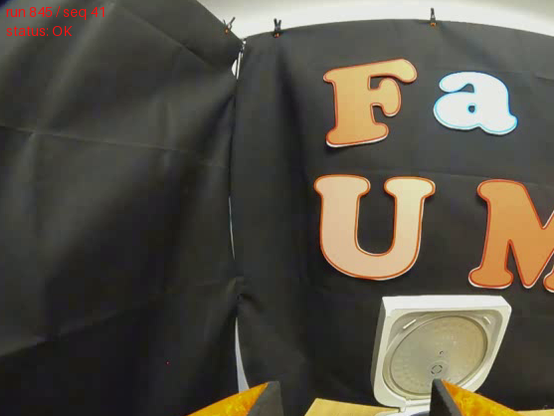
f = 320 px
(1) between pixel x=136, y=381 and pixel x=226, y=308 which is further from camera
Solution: Pixel x=226, y=308.
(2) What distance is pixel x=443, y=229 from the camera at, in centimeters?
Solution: Around 70.3 cm.
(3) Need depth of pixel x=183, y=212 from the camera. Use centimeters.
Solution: Around 82.1 cm.
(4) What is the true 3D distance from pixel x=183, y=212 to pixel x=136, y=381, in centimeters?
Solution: Around 49.0 cm.
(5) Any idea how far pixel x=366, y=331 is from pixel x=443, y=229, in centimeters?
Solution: Around 38.2 cm.
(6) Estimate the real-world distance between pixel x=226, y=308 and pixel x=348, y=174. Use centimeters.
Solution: Around 58.4 cm.
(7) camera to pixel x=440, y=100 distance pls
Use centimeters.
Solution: Around 74.7 cm.
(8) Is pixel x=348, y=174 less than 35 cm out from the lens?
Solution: No.
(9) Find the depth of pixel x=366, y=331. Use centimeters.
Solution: Around 78.3 cm.
